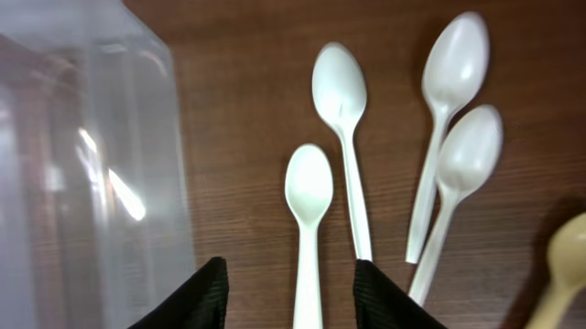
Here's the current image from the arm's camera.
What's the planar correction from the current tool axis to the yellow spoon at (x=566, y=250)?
Right: 17.8 cm, down: 5.9 cm.
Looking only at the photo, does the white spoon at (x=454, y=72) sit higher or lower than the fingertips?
Higher.
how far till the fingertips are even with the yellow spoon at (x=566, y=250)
7.9 cm.
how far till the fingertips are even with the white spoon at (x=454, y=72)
13.1 cm.
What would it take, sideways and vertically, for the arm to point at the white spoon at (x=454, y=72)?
Right: 10.7 cm, up: 4.5 cm.
